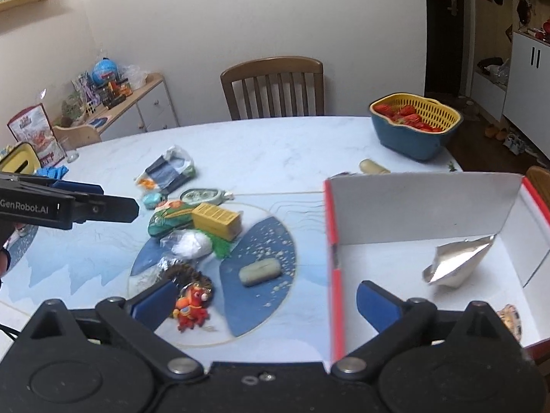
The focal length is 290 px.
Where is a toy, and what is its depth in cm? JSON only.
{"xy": [224, 223], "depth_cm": 39.0}
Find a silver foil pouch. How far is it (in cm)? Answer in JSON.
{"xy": [456, 260], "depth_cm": 26.4}
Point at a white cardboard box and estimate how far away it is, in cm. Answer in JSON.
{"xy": [388, 223], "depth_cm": 34.0}
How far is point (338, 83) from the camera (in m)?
1.221
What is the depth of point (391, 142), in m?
0.497
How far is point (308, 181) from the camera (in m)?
0.487
